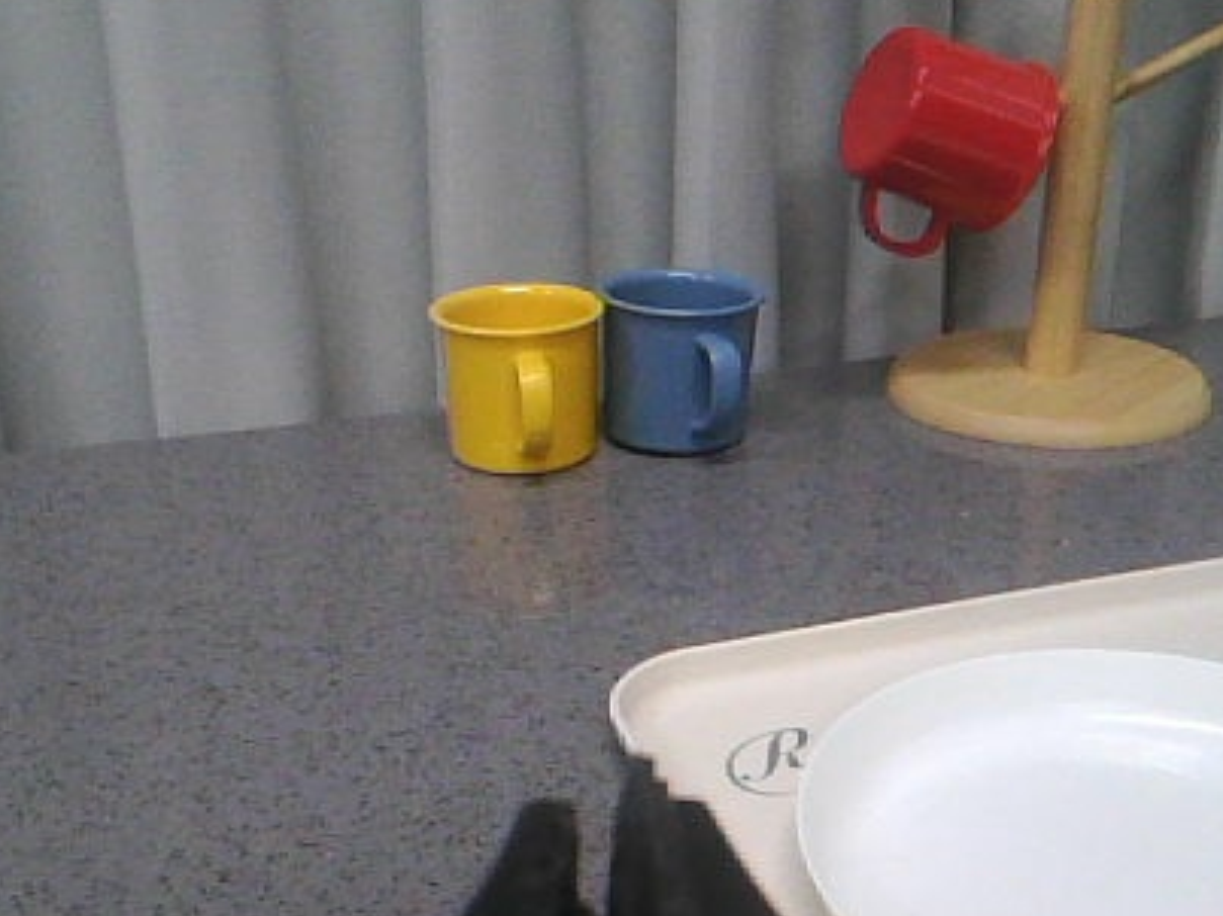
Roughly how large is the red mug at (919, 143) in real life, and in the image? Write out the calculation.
Physical span ≈ 8.8 cm
Edge pixels: (841, 119), (1035, 179)
Span in pixels = √((1035 − 841)² + (179 − 119)²) = 203 px
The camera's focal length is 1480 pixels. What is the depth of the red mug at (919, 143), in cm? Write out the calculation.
Depth = focal length × physical span ÷ span in pixels = 1480 × 8.8 ÷ 203 = 64.2 cm
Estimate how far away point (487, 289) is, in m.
0.67
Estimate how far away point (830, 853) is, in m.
0.38
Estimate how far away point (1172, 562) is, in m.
0.56
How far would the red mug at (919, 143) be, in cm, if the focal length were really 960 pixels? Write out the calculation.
Depth = focal length × physical span ÷ span in pixels = 960 × 8.8 ÷ 203 = 41.6 cm
